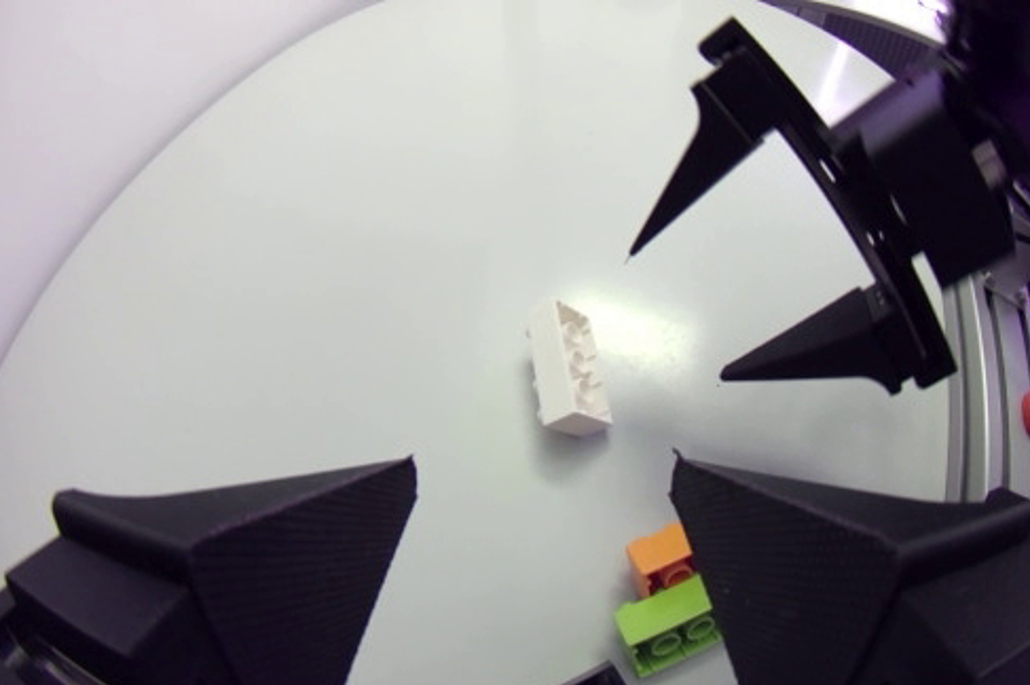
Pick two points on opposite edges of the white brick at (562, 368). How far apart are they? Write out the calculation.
Actual size ≈ 3.1 cm
Edges: (533, 374), (595, 363)
Size in the image = √((595 - 533)² + (374 - 363)²) = 63 px
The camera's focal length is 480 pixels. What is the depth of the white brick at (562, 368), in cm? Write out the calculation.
Depth = focal length × actual size / size in the image = 480 × 3.1 / 63 = 23.6 cm
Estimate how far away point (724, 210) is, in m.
0.318
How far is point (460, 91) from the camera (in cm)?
42.0
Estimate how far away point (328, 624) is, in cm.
7.1
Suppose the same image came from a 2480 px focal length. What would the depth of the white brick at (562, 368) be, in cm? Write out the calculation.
Depth = focal length × actual size / size in the image = 2480 × 3.1 / 63 = 122.0 cm
